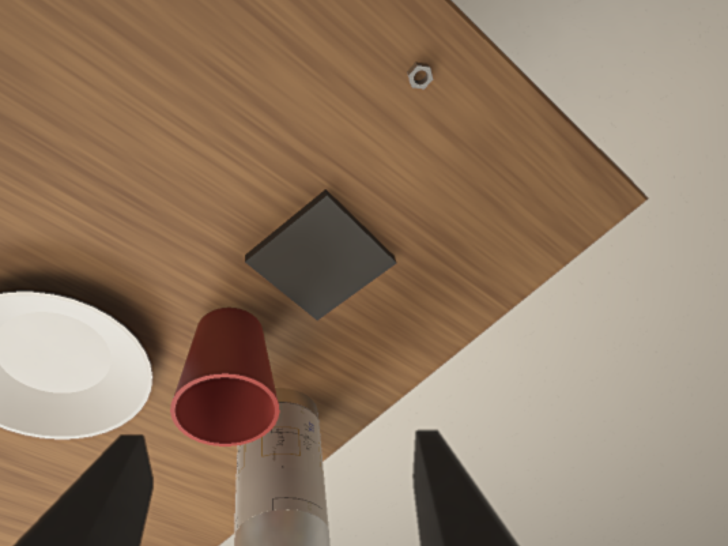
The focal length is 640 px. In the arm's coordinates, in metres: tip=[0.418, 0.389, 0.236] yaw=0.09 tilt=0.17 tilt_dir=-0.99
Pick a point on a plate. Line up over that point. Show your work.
Plate: pixel (42, 365)
Spot straight below the gripper: (266, 2)
Error right in the picture ≈ -0.191 m
Error up in the picture ≈ -0.252 m
Picture right, in the arm's axes = (cos(yaw), sin(yaw)) = (cos(0.09), sin(0.09)) = (0.996, 0.090)
Picture up, in the arm's axes = (-sin(yaw), cos(yaw)) = (-0.090, 0.996)
Move = error right * picture right + error up * picture up = -0.191 * (0.996, 0.090) + (-0.252) * (-0.090, 0.996) = (-0.168, -0.268) m
New position = tip + move = (0.418, 0.389) + (-0.168, -0.268) = (0.250, 0.121) m
Distance to move = sqrt((-0.168)^2 + (-0.268)^2) = 0.316 m
Lined up already (within 0.02 m)? 0.316 >= 0.02, so no
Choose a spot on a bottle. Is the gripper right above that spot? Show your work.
Bottle: pixel (283, 512)
Spot straight below the gripper: (266, 2)
Error right in the picture ≈ -0.013 m, after correcting for the viewing angle (in raw pixels, the point is right of the landing spot)
Error up in the picture ≈ -0.300 m
Picture right, in the arm's axes = (cos(yaw), sin(yaw)) = (cos(0.09), sin(0.09)) = (0.996, 0.090)
Picture up, in the arm's axes = (-sin(yaw), cos(yaw)) = (-0.090, 0.996)
Move = error right * picture right + error up * picture up = -0.013 * (0.996, 0.090) + (-0.300) * (-0.090, 0.996) = (0.014, -0.300) m
New position = tip + move = (0.418, 0.389) + (0.014, -0.300) = (0.432, 0.089) m
Distance to move = sqrt(0.014^2 + (-0.300)^2) = 0.300 m
Lined up (within 0.02 m)? 0.300 >= 0.02, so no
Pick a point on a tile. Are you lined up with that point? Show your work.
Tile: pixel (320, 256)
Spot straight below the gripper: (266, 2)
Error right in the picture ≈ 0.023 m
Error up in the picture ≈ -0.164 m
Picture right, in the arm's axes = (cos(yaw), sin(yaw)) = (cos(0.09), sin(0.09)) = (0.996, 0.090)
Picture up, in the arm's axes = (-sin(yaw), cos(yaw)) = (-0.090, 0.996)
Move = error right * picture right + error up * picture up = 0.023 * (0.996, 0.090) + (-0.164) * (-0.090, 0.996) = (0.038, -0.161) m
New position = tip + move = (0.418, 0.389) + (0.038, -0.161) = (0.456, 0.228) m
Distance to move = sqrt(0.038^2 + (-0.161)^2) = 0.165 m
Lined up (within 0.02 m)? 0.165 >= 0.02, so no
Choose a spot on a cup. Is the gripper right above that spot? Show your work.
Cup: pixel (226, 399)
Spot straight below the gripper: (266, 2)
Error right in the picture ≈ -0.051 m
Error up in the picture ≈ -0.262 m
Picture right, in the arm's axes = (cos(yaw), sin(yaw)) = (cos(0.09), sin(0.09)) = (0.996, 0.090)
Picture up, in the arm's axes = (-sin(yaw), cos(yaw)) = (-0.090, 0.996)
Move = error right * picture right + error up * picture up = -0.051 * (0.996, 0.090) + (-0.262) * (-0.090, 0.996) = (-0.027, -0.266) m
New position = tip + move = (0.418, 0.389) + (-0.027, -0.266) = (0.391, 0.123) m
Distance to move = sqrt((-0.027)^2 + (-0.266)^2) = 0.267 m
Lined up (within 0.02 m)? 0.267 >= 0.02, so no
